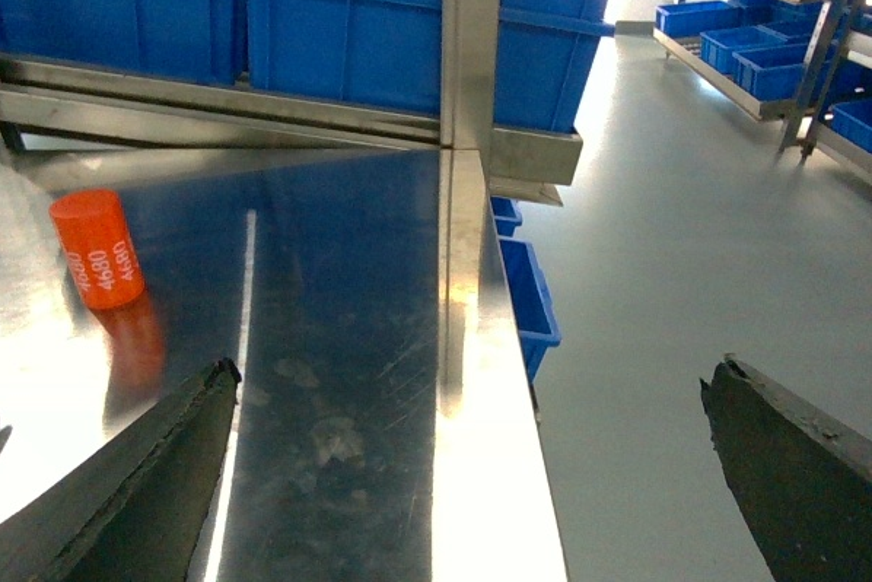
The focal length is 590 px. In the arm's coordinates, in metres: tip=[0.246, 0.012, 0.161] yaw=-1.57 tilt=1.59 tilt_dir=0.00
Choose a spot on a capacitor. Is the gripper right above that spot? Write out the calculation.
Capacitor: at (95, 251)
Going straight down, the gripper lands: below the picture
Offset right in the picture ≈ -0.247 m
Offset up in the picture ≈ 0.292 m
Picture right, in the arm's axes = (cos(yaw), sin(yaw)) = (cos(-1.57), sin(-1.57)) = (0.001, -1.000)
Picture up, in the arm's axes = (-sin(yaw), cos(yaw)) = (1.000, 0.001)
Move = offset right · picture right + offset up · picture up = -0.247 · (0.001, -1.000) + 0.292 · (1.000, 0.001) = (0.292, 0.247) m
New position = tip + move = (0.246, 0.012) + (0.292, 0.247) = (0.538, 0.259) m
Length of the move = √(0.292² + 0.247²) = 0.382 m
Lined up (within 0.02 m)? 0.382 ≥ 0.02, so no
